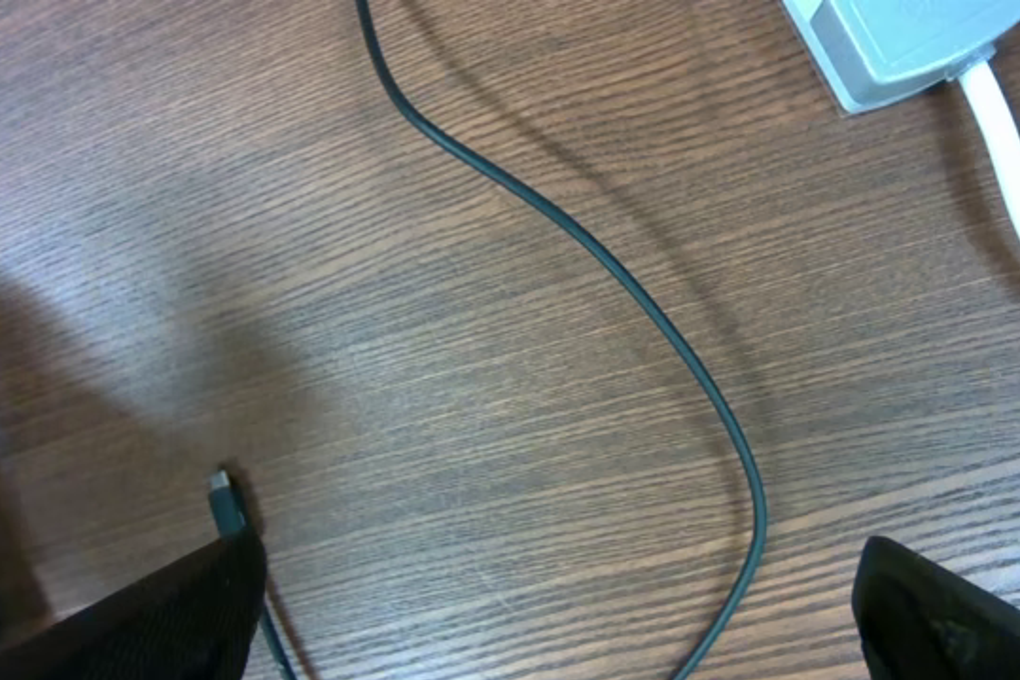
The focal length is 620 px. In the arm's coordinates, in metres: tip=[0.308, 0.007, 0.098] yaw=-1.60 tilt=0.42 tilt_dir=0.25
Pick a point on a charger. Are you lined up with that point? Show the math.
Charger: pixel (892, 46)
Spot straight below the gripper: (601, 434)
Error right in the image ≈ 0.079 m
Error up in the image ≈ 0.112 m
Image right, in the arm's axes = (cos(yaw), sin(yaw)) = (cos(-1.60), sin(-1.60)) = (-0.029, -1.000)
Image up, in the arm's axes = (-sin(yaw), cos(yaw)) = (1.000, -0.029)
Move = error right × image right + error up × image up = 0.079 × (-0.029, -1.000) + 0.112 × (1.000, -0.029) = (0.110, -0.082) m
New position = tip + move = (0.308, 0.007) + (0.110, -0.082) = (0.418, -0.075) m
Length of the move = √(0.110² + (-0.082)²) = 0.137 m
Lined up (within 0.02 m)? 0.137 ≥ 0.02, so no
